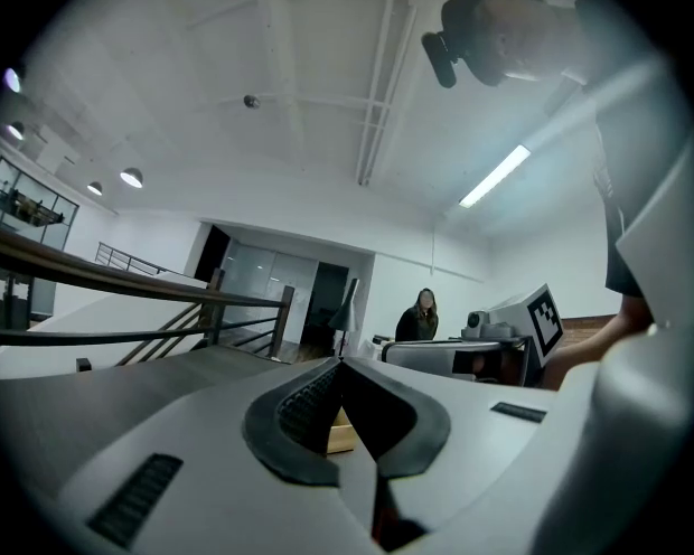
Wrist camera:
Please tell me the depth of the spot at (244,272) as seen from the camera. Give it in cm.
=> Depth: 459.0 cm.
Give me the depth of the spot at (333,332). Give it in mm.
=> The depth is 4612 mm.
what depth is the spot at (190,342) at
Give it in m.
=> It's 2.068 m away.
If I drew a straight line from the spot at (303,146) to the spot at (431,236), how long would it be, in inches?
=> Looks like 111.9 in.
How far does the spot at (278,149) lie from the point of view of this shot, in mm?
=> Roughly 2552 mm.
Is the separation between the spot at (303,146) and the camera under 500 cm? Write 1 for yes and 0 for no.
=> 1
